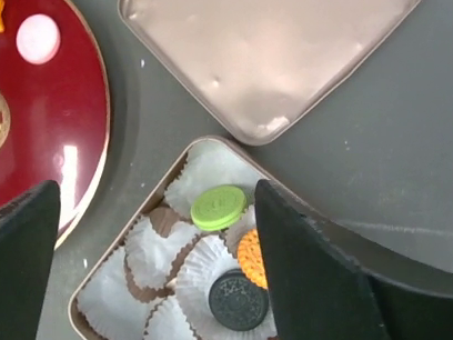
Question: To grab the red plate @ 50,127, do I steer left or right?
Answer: To line up with the red plate @ 50,127, the gripper must shift left.

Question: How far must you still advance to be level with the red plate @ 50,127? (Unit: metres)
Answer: For the fingertips to be even with the red plate @ 50,127, the arm must advance 0.182 m.

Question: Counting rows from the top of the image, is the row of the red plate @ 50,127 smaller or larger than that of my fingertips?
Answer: The row number is smaller for the red plate @ 50,127.

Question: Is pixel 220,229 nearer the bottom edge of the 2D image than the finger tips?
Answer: Yes.

